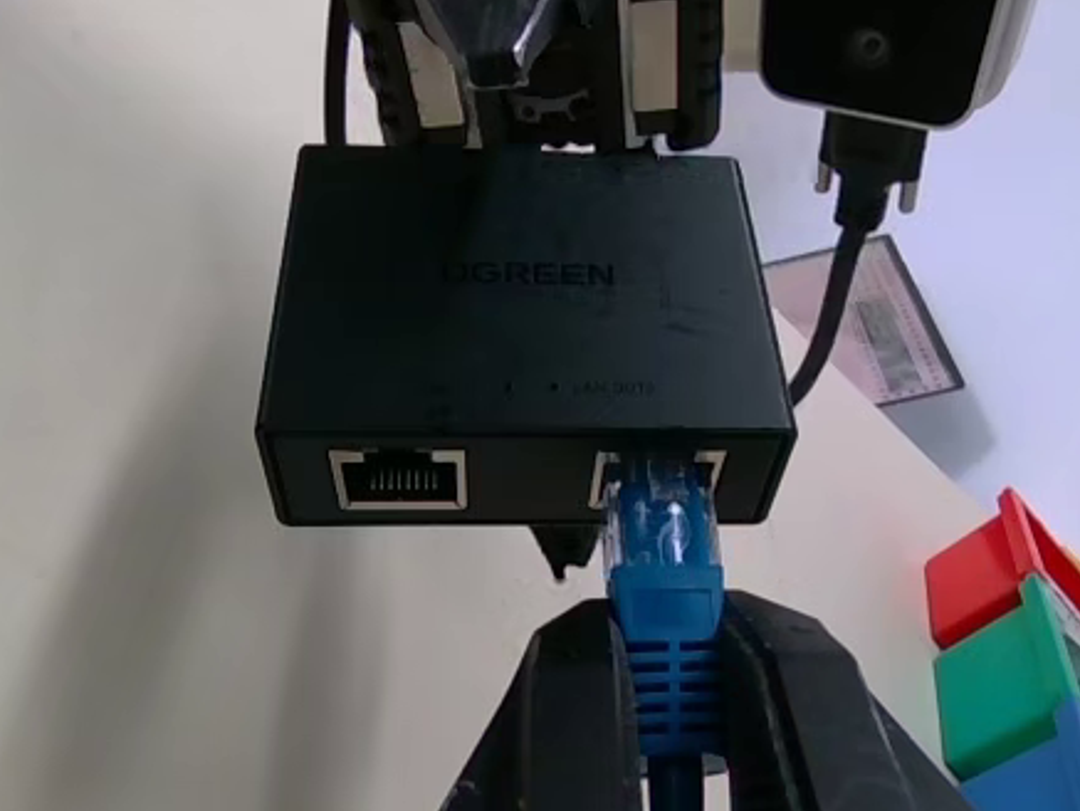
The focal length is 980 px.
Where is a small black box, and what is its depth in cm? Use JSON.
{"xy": [500, 322], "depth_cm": 11.9}
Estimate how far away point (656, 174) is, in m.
0.139
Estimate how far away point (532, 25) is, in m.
0.107
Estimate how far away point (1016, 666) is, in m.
0.504
